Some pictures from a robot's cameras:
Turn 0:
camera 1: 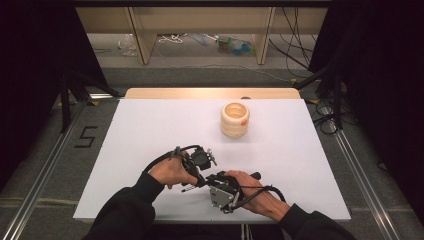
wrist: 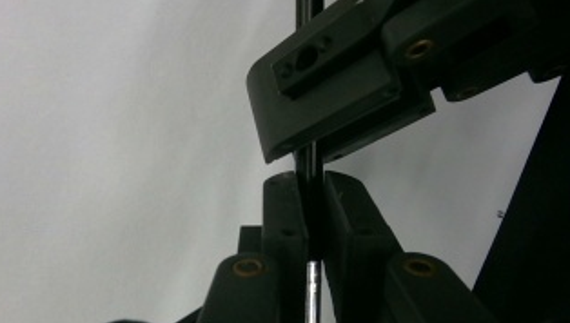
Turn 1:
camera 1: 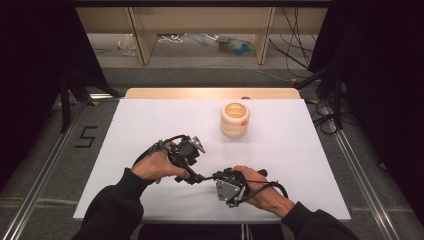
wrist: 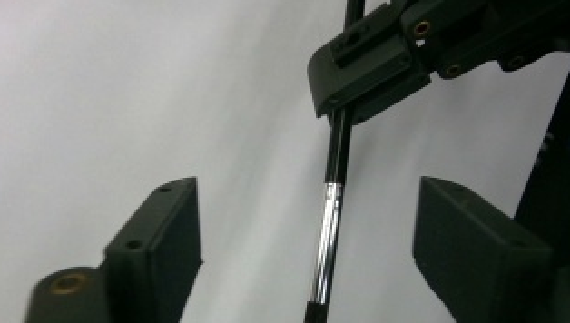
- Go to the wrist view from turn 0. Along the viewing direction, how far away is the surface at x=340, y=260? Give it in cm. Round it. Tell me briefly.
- 8 centimeters.
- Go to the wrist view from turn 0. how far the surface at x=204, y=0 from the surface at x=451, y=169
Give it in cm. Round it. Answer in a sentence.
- It's about 12 centimeters.
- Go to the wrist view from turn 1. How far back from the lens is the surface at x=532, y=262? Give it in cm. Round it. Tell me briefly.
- 7 centimeters or so.
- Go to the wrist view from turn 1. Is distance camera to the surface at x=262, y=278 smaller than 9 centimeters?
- no
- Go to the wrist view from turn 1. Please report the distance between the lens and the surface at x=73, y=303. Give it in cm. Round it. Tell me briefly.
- 6 centimeters.
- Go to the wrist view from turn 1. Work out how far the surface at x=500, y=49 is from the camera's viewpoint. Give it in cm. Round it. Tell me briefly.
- About 14 centimeters from the camera.
